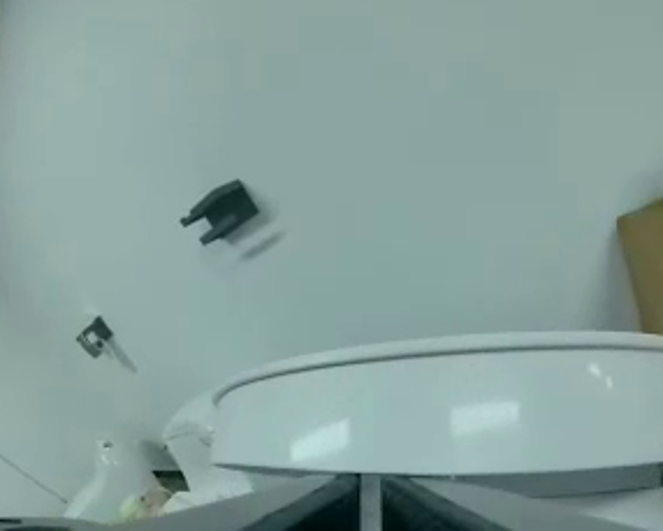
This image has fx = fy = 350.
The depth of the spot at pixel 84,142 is 106.2 centimetres.
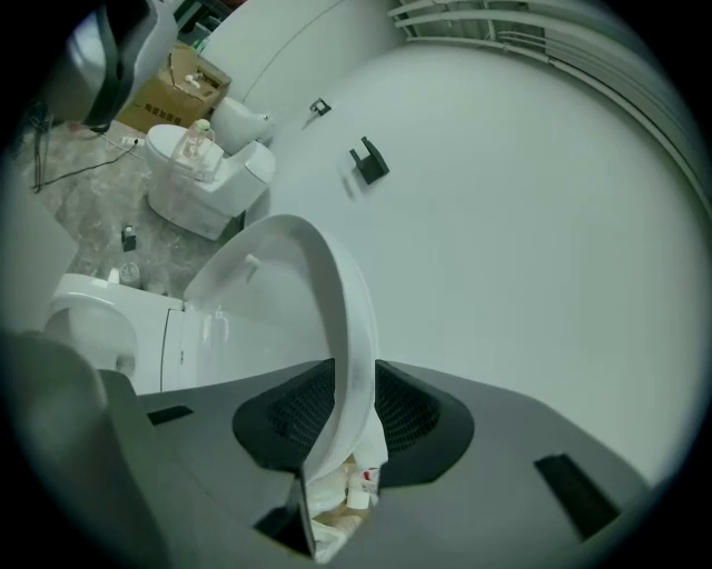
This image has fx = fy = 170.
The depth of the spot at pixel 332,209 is 64.8 centimetres.
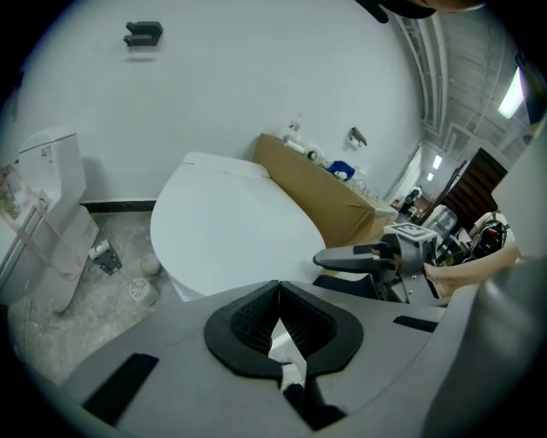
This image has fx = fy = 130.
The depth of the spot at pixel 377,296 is 10.8 centimetres.
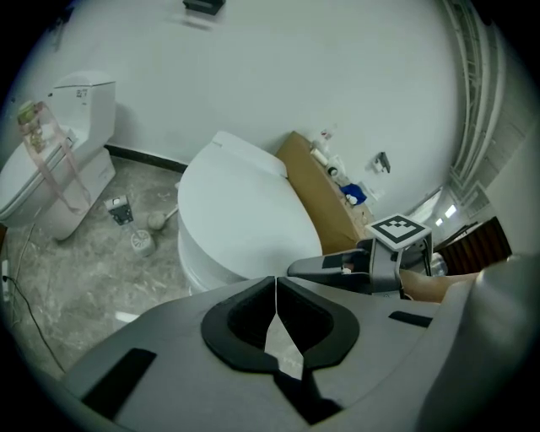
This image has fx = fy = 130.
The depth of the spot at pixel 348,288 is 12.2 centimetres.
